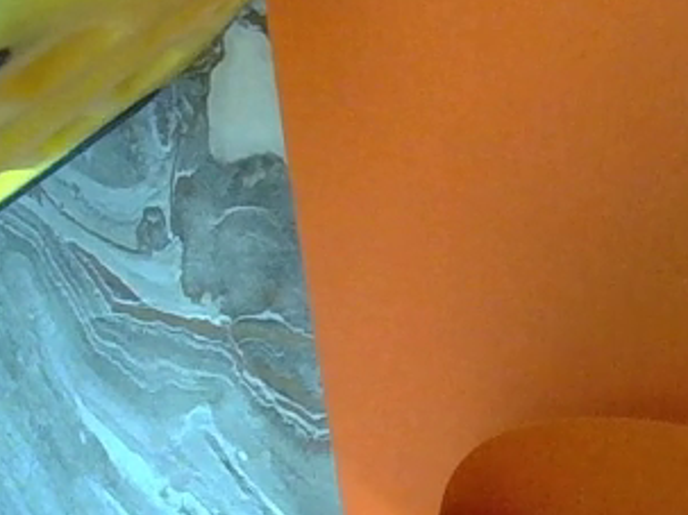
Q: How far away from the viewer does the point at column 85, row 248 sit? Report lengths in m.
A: About 0.15 m.
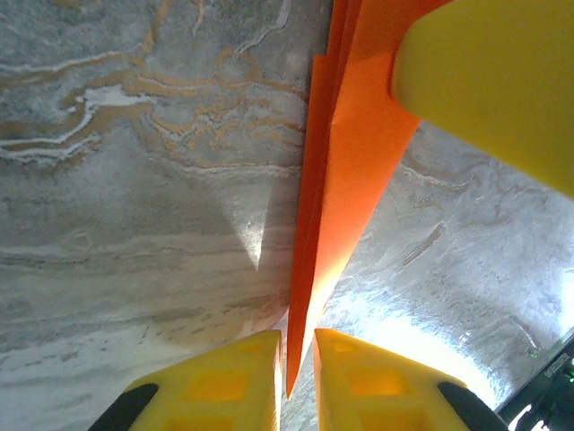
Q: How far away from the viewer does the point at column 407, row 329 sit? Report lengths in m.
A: About 0.15 m.
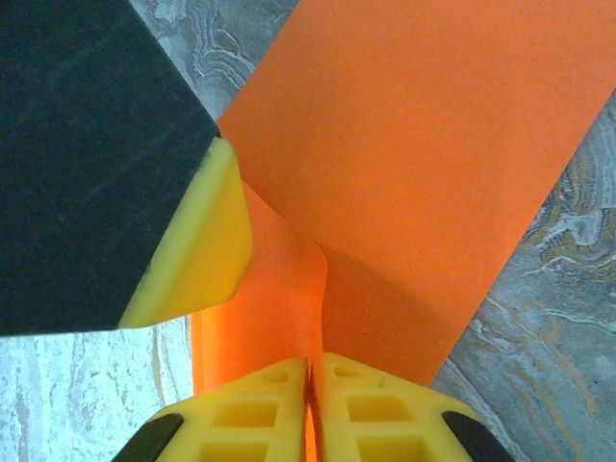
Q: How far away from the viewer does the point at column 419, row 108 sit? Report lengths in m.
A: About 0.10 m.
